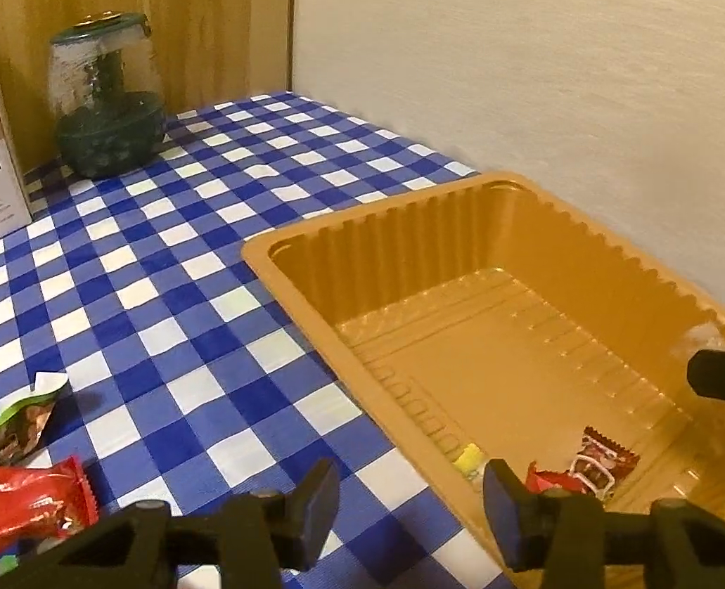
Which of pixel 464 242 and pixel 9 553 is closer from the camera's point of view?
pixel 9 553

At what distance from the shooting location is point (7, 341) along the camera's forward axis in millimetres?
313

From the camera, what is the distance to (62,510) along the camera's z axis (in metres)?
0.199

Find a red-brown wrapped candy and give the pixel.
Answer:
[605, 464]

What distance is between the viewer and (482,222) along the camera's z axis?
1.194ft

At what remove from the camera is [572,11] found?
0.364 metres

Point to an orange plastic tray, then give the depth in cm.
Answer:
(357, 235), 31.3 cm

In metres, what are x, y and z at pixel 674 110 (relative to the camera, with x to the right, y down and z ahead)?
(0.233, -0.147, 0.331)

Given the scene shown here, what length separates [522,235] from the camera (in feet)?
1.184

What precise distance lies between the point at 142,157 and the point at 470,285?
1.207 feet

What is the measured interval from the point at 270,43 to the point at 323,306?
504 millimetres

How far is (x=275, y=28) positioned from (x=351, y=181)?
32.5 centimetres

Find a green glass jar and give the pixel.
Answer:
[104, 102]

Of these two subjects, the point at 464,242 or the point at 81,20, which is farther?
the point at 81,20

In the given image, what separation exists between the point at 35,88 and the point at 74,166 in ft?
0.401

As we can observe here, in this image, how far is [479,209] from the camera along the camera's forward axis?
35.9 cm

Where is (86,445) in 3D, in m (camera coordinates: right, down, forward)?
(-0.154, 0.078, 0.251)

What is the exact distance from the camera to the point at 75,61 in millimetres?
410

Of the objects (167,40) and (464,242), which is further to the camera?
(167,40)

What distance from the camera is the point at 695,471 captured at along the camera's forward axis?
235 millimetres
